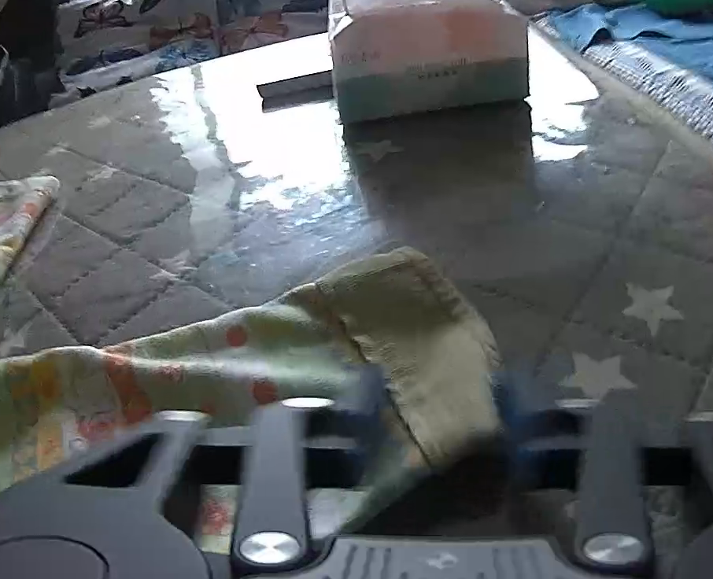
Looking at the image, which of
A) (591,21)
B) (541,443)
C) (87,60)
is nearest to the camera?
(541,443)

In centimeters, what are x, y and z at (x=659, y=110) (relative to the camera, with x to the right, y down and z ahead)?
(17.8, -10.5, 30.2)

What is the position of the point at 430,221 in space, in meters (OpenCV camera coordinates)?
(0.033, -0.030, 0.254)

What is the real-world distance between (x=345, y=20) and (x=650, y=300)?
0.249 meters

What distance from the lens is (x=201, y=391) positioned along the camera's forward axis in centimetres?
18.9

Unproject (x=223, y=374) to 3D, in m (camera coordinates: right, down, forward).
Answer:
(-0.046, 0.029, 0.195)

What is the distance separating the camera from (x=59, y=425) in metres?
0.194

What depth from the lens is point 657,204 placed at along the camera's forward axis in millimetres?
233

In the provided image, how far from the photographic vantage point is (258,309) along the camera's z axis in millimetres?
215

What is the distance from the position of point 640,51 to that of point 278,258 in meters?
1.296

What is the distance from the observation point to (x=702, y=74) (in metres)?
1.048

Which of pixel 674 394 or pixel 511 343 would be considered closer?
pixel 674 394

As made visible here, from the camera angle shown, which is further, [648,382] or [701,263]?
[701,263]

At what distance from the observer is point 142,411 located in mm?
190

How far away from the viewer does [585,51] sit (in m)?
1.270

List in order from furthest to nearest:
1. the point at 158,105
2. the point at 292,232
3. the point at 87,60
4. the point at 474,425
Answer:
the point at 87,60
the point at 158,105
the point at 292,232
the point at 474,425

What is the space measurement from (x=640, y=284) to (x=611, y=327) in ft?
0.087

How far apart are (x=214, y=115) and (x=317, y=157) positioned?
0.135m

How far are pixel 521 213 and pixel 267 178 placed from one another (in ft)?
0.468

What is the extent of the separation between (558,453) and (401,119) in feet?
0.951

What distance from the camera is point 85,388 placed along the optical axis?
20.0 cm

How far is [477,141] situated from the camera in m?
0.307

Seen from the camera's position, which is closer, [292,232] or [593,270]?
[593,270]
